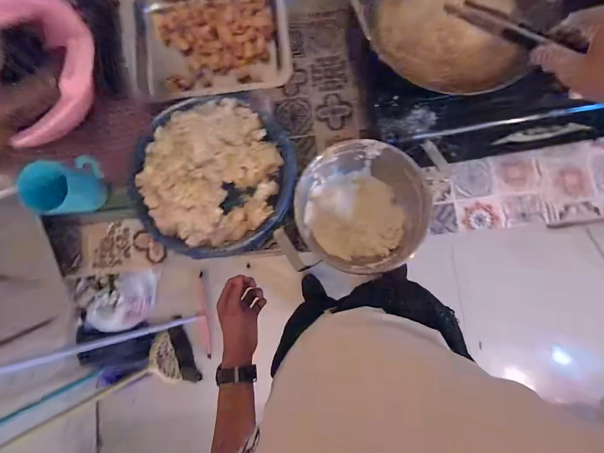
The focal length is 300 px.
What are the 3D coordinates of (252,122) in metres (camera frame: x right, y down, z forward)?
(-0.099, -0.208, 0.594)

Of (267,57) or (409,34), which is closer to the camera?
(409,34)

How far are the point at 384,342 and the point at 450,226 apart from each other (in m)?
0.419

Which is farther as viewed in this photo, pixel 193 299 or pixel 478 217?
pixel 193 299

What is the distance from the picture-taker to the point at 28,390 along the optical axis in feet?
4.002

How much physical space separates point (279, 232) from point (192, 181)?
0.184 meters

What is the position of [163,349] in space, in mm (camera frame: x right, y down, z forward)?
(-629, 557, 1341)

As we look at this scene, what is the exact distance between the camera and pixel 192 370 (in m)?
1.418

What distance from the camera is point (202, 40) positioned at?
620 mm

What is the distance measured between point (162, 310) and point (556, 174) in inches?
62.23

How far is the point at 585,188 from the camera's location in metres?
0.674

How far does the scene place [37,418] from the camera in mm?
1088

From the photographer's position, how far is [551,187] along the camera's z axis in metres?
0.679

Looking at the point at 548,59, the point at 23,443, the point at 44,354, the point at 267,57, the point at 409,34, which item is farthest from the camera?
the point at 44,354

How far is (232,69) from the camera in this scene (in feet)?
2.110

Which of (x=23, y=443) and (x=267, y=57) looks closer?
(x=267, y=57)

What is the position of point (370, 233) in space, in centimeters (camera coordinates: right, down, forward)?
(15.0, 1.5, 64.6)

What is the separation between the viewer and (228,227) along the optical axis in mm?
586

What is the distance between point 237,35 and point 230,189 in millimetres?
331

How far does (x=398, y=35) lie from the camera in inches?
21.54

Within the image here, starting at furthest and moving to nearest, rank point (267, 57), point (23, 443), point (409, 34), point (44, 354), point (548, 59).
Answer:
point (44, 354)
point (23, 443)
point (267, 57)
point (409, 34)
point (548, 59)

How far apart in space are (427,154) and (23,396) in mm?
1729

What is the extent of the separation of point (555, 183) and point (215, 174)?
75.3 centimetres
